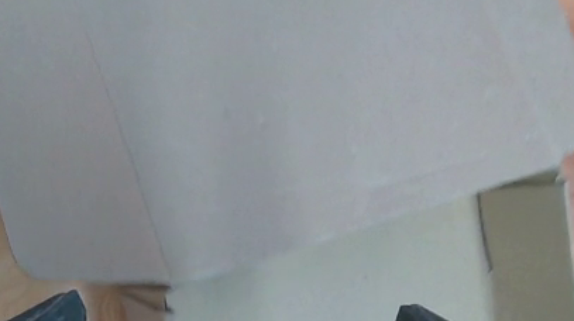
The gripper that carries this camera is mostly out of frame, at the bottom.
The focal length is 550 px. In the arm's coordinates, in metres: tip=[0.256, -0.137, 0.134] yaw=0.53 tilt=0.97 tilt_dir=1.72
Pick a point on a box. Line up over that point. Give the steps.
Box: pixel (254, 109)
Spot straight below the gripper: (158, 287)
Offset right in the image: about 0.049 m
Offset up in the image: about 0.076 m
Image right, in the arm's axes = (cos(yaw), sin(yaw)) = (cos(0.53), sin(0.53)) = (0.863, 0.506)
Image up, in the arm's axes = (-sin(yaw), cos(yaw)) = (-0.506, 0.863)
Move = offset right * image right + offset up * image up = 0.049 * (0.863, 0.506) + 0.076 * (-0.506, 0.863) = (0.004, 0.090) m
Target = tip + move = (0.256, -0.137) + (0.004, 0.090) = (0.260, -0.047) m
Distance to move = sqrt(0.004^2 + 0.090^2) = 0.090 m
Lined up to begin with (within 0.02 m)? 0.090 >= 0.02, so no
